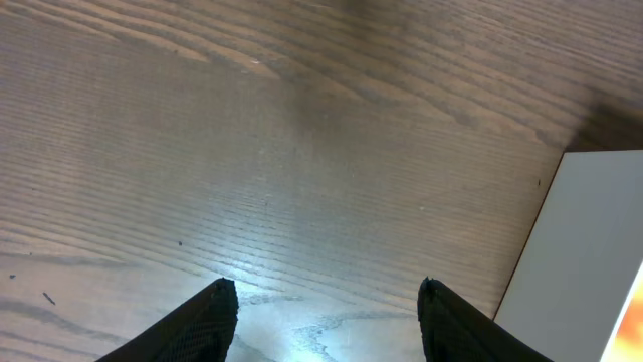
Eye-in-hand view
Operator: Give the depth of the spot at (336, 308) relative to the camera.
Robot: 11.5in
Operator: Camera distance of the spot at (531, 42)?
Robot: 11.6in
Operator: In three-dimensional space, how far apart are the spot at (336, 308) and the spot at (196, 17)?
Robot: 10.8in
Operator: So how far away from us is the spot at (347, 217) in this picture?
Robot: 11.4in
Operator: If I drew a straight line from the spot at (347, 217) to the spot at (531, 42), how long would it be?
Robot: 9.2in
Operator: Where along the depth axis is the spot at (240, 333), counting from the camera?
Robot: 11.3in
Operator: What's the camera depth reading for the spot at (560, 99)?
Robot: 11.9in
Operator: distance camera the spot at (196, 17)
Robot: 10.5in
